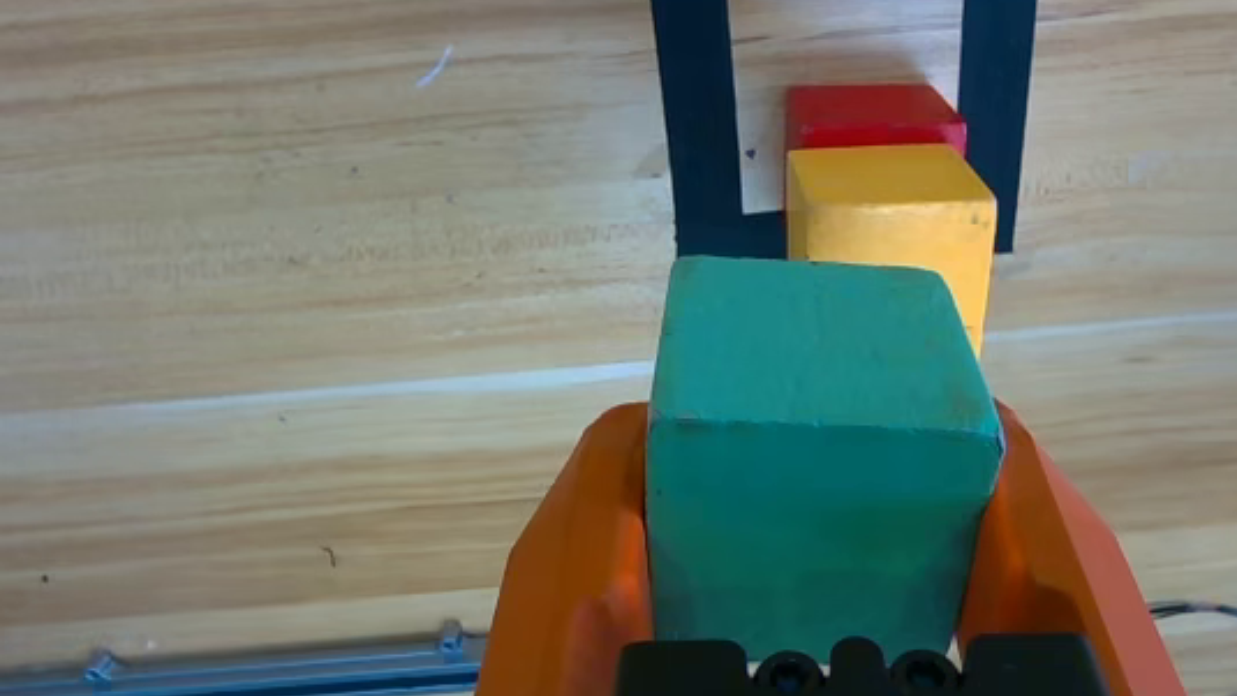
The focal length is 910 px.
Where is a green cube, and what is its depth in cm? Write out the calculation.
Location: (815, 454)
Edges: (645, 453), (999, 471)
Apparent size = sqrt((999 - 645)^2 + (471 - 453)^2) = 354 px
Actual size: about 4.1 cm
Depth = focal length * actual size / apparent size = 910 * 4.1 / 354 = 10.5 cm
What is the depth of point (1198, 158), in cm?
26.4
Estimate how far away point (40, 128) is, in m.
0.244
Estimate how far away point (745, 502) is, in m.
0.110
